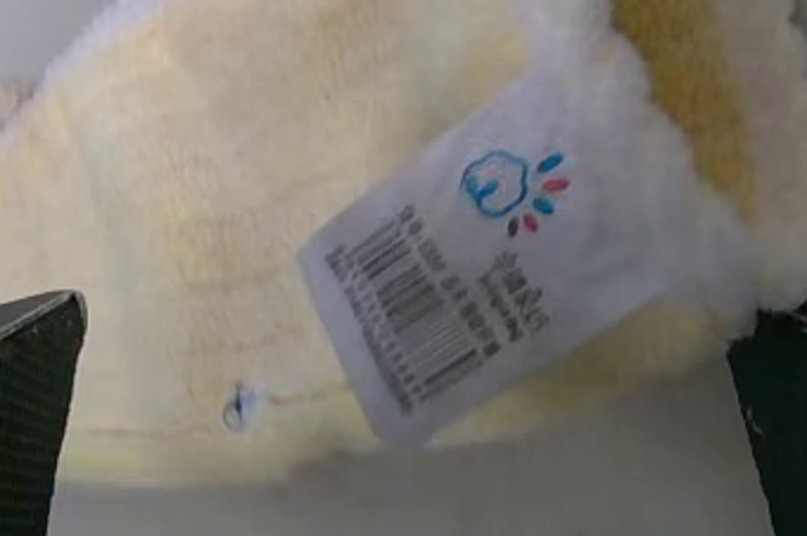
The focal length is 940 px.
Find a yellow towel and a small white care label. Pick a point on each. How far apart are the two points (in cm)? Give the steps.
Yellow towel: pixel (212, 105), depth ≈ 14.9 cm
Small white care label: pixel (487, 259), depth ≈ 9.5 cm
Offset in the image plane ≈ 4.0 cm
Depth offset = 14.9 - 9.5 = 5.4 cm
Straight-line distance = √(offset in the image plane² + depth offset²) = √(4.0² + 5.4²) = 6.7 cm
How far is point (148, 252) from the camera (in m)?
0.16
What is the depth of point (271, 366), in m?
0.13
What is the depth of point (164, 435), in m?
0.16
